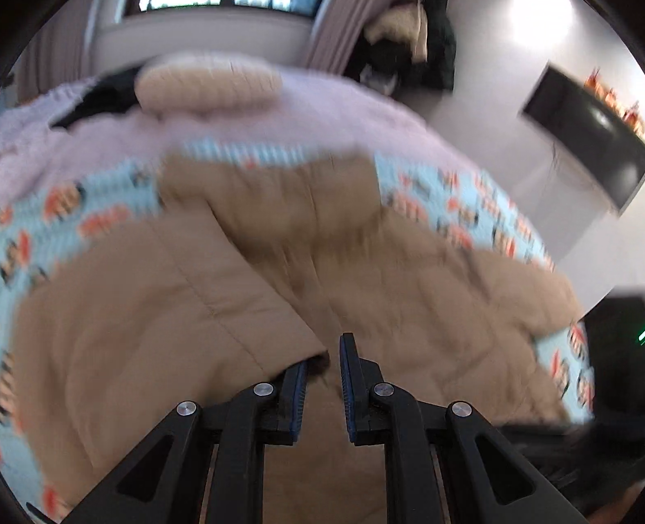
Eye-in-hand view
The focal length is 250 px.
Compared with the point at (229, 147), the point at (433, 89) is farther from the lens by 98 centimeters.
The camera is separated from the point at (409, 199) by 39 centimeters.
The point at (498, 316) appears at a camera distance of 25 centimeters.
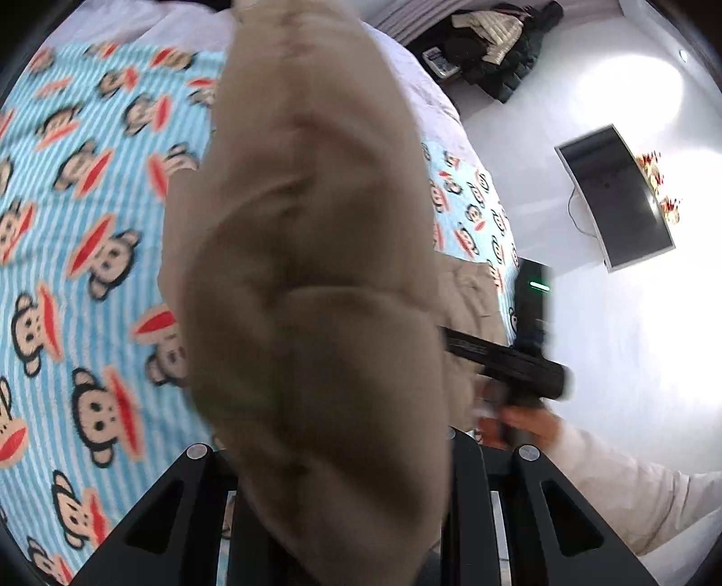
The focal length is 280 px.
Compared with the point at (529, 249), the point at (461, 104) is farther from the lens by 20 centimeters.
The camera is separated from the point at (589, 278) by 106 centimeters.
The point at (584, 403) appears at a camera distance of 107 centimeters.
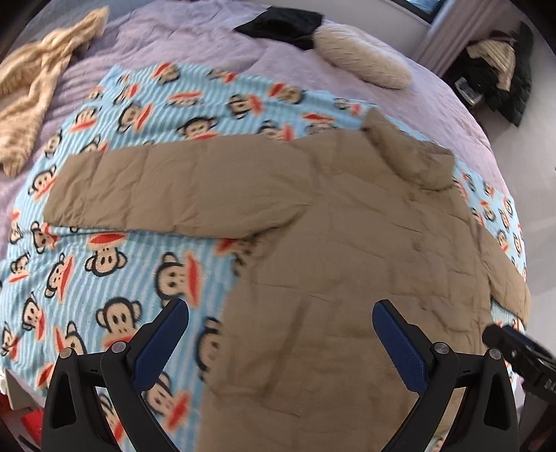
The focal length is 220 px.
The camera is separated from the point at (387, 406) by 17 centimeters.
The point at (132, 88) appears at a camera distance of 32 centimeters.
